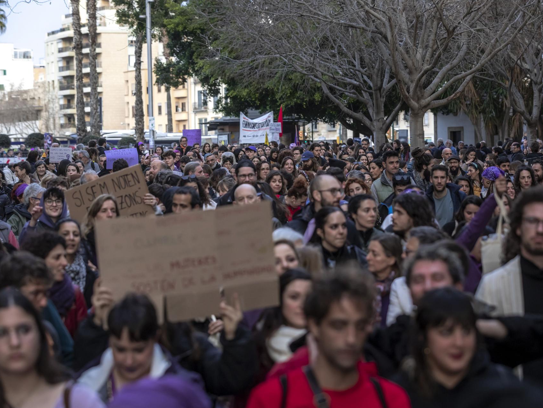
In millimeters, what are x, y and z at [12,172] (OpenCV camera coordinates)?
(-5021, -608, 16395)

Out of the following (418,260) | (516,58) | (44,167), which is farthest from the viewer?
(516,58)

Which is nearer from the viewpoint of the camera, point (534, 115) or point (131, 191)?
point (131, 191)

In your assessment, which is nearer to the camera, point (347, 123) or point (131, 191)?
point (131, 191)

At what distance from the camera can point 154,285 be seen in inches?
155

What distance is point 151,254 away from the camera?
3952 millimetres

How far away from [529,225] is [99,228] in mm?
2084

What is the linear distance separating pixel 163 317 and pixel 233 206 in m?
0.63

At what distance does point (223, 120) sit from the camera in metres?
50.2

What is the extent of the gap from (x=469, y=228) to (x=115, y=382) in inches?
126

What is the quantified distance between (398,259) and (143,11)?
37520 millimetres

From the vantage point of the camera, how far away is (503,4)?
19.2 meters

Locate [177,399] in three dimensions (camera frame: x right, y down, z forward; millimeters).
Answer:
(-277, 578, 2502)

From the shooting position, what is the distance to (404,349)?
142 inches

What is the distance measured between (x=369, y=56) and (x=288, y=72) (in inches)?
207

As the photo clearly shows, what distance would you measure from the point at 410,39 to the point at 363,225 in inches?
512

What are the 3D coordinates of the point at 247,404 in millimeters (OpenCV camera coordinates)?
(-91, 764, 3230)

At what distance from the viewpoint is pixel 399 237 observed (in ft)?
18.5

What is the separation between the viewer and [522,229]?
424 centimetres

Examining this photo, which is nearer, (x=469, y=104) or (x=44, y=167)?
(x=44, y=167)

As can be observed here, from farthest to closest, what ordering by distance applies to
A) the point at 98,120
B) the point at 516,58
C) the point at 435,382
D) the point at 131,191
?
1. the point at 98,120
2. the point at 516,58
3. the point at 131,191
4. the point at 435,382

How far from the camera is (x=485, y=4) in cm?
1706

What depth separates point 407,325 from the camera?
3.71m
